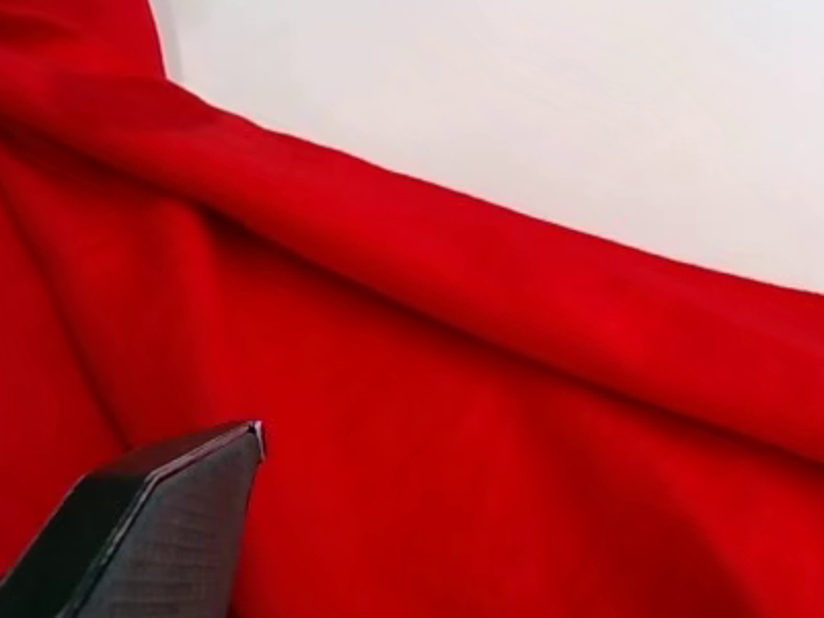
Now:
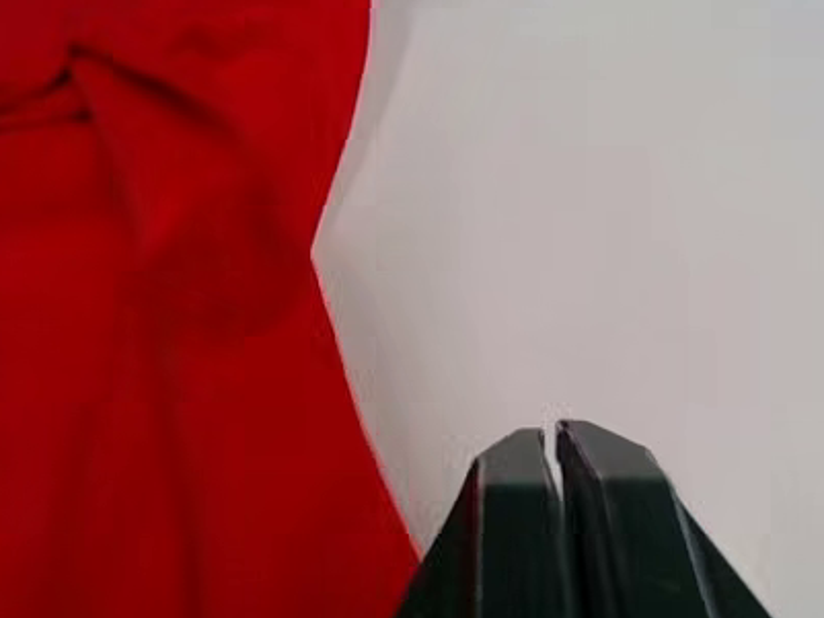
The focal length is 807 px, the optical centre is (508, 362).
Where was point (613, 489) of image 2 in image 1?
on the gripper
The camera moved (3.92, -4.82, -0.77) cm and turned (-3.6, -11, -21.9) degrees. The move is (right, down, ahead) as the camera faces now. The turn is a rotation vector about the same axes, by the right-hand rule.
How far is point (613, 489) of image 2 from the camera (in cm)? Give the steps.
Same point in image 1: it moves with the camera, so can't triangulate
Depth by eye ≈ 7.2 cm
